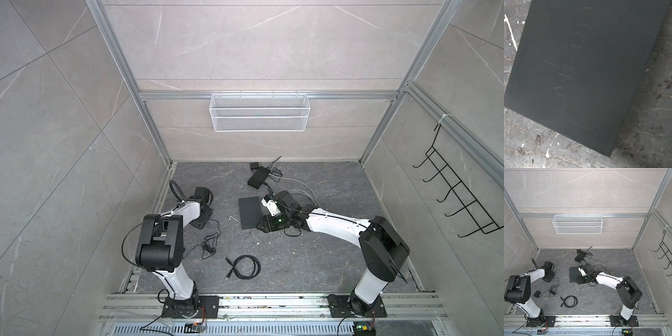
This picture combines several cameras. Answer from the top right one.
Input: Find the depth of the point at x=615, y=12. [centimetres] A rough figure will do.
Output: 15
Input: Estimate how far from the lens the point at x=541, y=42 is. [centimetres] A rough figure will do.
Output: 16
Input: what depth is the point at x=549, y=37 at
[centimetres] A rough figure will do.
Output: 16
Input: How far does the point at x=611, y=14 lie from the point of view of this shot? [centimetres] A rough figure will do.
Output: 15
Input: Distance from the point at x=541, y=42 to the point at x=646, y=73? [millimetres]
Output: 84
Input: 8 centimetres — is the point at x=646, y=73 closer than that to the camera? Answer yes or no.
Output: no
